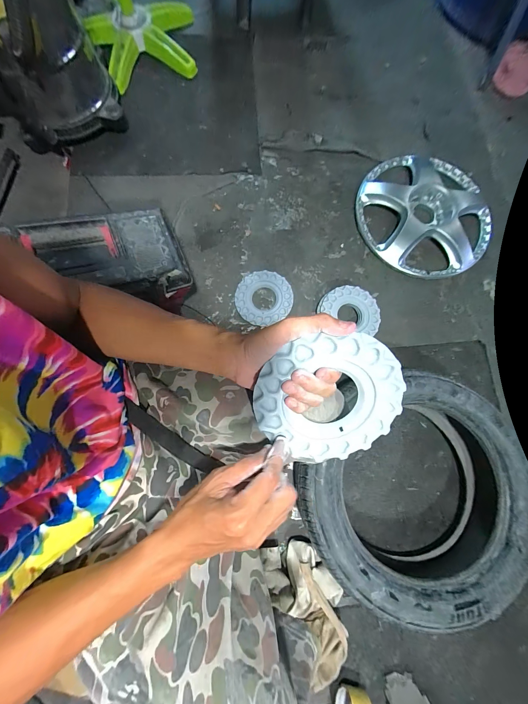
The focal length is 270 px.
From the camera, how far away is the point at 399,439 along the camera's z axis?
744 mm

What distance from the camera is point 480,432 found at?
618 millimetres

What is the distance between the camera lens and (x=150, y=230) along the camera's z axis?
0.599 meters

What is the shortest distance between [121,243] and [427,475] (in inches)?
37.23

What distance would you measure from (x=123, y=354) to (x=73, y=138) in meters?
0.956

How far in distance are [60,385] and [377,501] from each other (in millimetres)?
746

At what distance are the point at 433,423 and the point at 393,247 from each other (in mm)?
524

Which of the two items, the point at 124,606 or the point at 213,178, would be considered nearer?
the point at 124,606

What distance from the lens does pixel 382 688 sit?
627 mm

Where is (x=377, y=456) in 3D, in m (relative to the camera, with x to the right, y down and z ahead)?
(0.301, 0.278, 0.723)

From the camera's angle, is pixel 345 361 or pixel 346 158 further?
pixel 346 158

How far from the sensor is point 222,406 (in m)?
0.345

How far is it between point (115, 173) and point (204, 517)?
1056 mm

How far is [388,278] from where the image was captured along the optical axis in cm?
83.5

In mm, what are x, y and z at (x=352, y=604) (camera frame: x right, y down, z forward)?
(215, 613, 661)

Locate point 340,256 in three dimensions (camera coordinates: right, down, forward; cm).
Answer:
(24.0, -29.9, 85.1)

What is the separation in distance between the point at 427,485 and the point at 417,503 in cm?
5.6

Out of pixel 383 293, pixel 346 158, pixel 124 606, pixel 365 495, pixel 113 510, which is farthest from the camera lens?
pixel 346 158

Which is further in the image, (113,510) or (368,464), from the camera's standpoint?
(368,464)

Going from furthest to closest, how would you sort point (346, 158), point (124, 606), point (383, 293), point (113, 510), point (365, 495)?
point (346, 158) → point (383, 293) → point (365, 495) → point (113, 510) → point (124, 606)

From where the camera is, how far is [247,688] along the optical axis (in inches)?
10.35

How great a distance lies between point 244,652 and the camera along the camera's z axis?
0.285 meters

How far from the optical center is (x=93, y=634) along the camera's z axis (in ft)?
0.849
